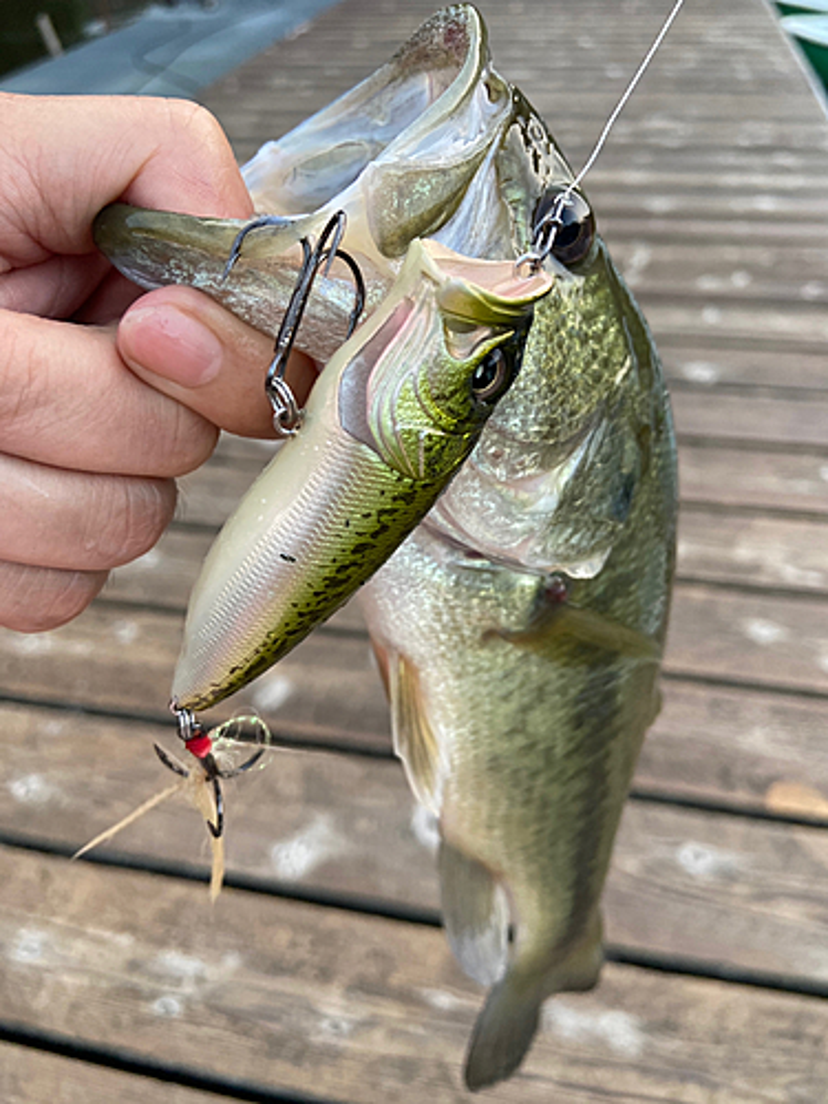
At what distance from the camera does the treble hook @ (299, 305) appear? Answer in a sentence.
I'd estimate 12.1 centimetres.
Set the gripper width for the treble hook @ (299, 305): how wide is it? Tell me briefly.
About 1.7 centimetres.
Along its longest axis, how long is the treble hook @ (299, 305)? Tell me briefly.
2.7 centimetres.
